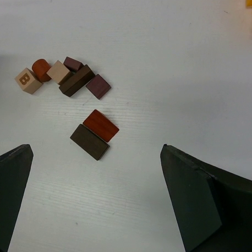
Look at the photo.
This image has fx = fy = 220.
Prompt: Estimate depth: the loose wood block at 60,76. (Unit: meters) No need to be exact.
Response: 0.35 meters

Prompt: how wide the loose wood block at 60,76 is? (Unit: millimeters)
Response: 33 millimeters

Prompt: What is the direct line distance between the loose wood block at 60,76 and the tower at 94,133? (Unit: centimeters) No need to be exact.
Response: 11 centimeters

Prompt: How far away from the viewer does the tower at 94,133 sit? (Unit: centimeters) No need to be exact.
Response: 35 centimeters

